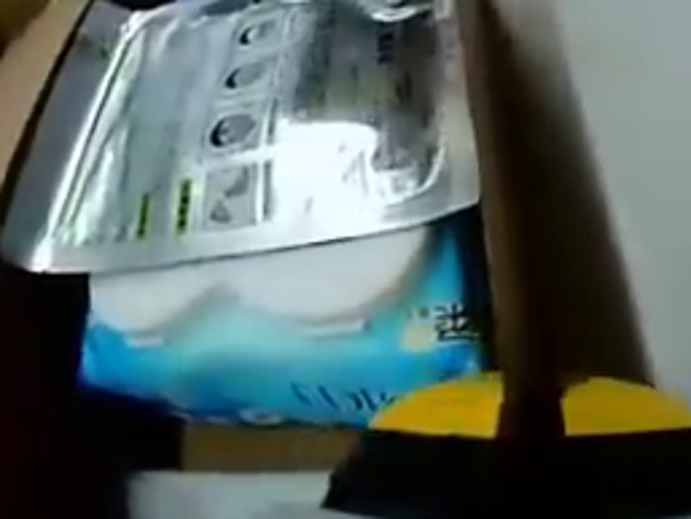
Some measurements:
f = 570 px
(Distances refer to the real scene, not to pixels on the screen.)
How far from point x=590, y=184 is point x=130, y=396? 17.0 cm
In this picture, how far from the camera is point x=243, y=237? 14.7 cm
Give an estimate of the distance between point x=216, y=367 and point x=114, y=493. 7.8 cm
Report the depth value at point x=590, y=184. 17.9 cm
